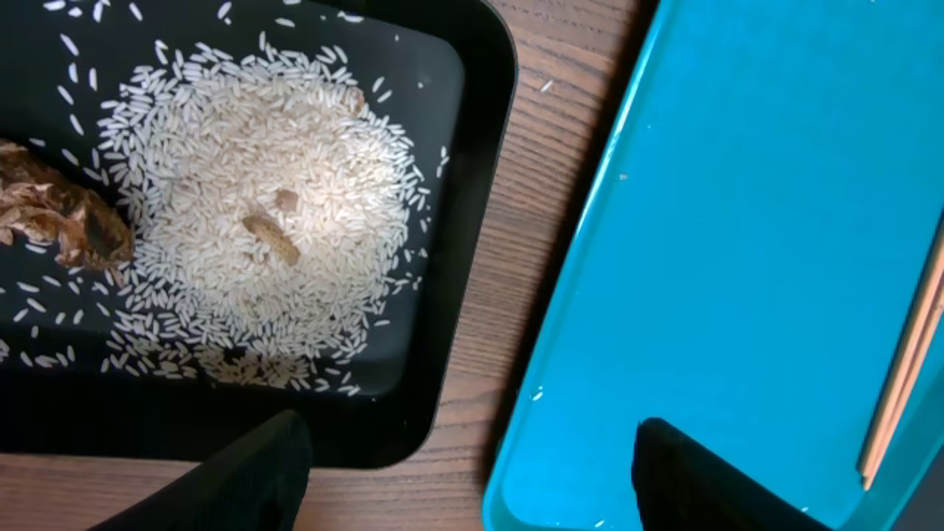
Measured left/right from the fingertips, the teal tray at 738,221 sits 14 cm to the right.
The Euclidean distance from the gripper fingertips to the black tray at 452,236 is 12 cm.
